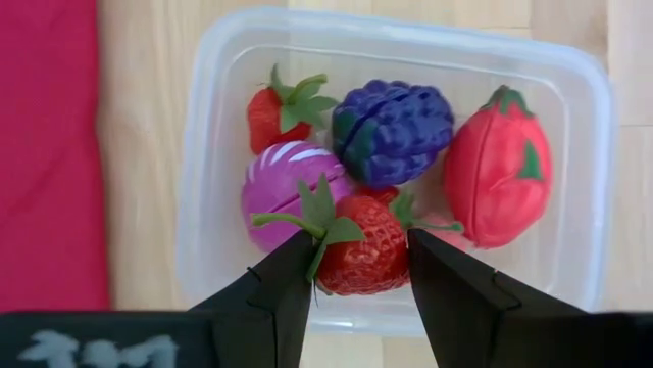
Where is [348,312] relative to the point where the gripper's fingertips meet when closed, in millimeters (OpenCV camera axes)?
(1, 50, 70)

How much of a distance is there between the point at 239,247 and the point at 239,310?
12.4 cm

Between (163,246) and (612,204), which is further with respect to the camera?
(612,204)

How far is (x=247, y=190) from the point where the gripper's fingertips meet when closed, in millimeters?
57

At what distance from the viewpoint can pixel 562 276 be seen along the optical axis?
15.5 cm

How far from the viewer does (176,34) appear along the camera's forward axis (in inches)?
6.89

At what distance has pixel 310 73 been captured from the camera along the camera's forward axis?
0.181 meters

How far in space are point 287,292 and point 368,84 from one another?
0.106m

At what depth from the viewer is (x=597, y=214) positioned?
0.455 feet

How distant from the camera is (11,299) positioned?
0.540 ft

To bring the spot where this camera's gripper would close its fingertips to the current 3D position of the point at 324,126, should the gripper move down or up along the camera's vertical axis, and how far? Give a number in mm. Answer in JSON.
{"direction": "up", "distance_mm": 46}

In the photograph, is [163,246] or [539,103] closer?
[539,103]

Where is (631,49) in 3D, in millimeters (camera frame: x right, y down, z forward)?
(181, -81, 195)

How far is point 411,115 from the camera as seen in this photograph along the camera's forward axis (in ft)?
0.450

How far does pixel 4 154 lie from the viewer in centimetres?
16.4

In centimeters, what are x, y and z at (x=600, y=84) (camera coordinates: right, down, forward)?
(11.4, -4.3, 13.7)

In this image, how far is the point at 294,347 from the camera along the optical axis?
0.077 metres

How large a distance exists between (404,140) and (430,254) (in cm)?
6.1

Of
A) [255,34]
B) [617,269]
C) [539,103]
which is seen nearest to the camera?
[255,34]

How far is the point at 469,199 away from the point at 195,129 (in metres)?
0.119

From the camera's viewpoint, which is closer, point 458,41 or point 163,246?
point 458,41

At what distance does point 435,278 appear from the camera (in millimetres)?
83

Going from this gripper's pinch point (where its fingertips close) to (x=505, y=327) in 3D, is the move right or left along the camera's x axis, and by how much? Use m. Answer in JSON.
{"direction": "right", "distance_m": 0.020}

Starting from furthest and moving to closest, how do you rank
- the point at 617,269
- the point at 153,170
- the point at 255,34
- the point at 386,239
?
the point at 617,269, the point at 153,170, the point at 255,34, the point at 386,239

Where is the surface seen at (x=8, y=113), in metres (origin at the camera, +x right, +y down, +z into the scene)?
(-0.160, -0.036, 0.164)

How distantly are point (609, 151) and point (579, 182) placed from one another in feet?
0.055

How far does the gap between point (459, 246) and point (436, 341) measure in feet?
0.278
